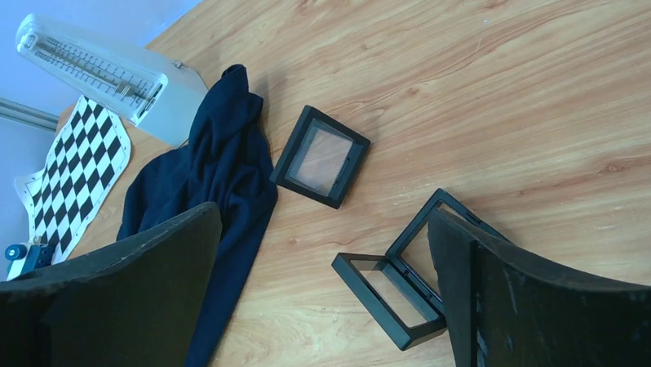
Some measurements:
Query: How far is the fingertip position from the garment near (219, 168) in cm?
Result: roughly 25.2 centimeters
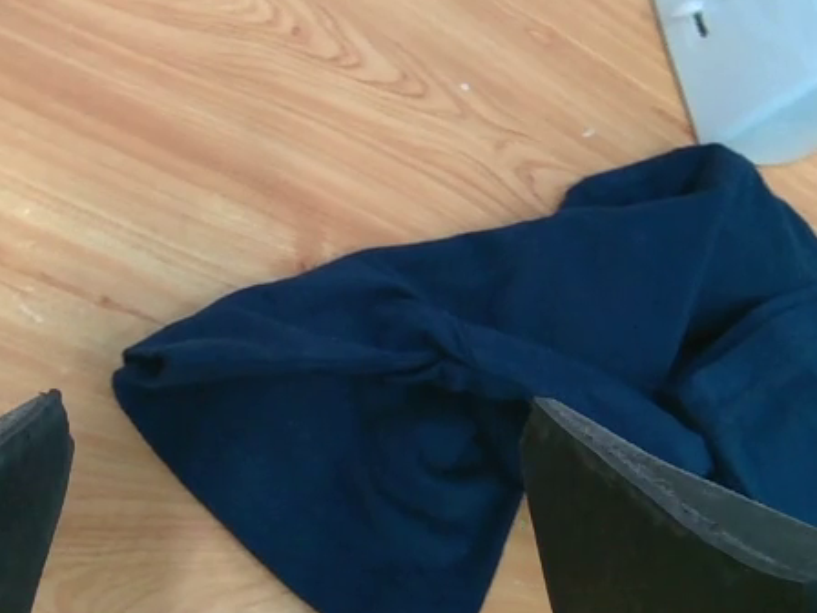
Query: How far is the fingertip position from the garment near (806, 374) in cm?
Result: roughly 23.1 centimeters
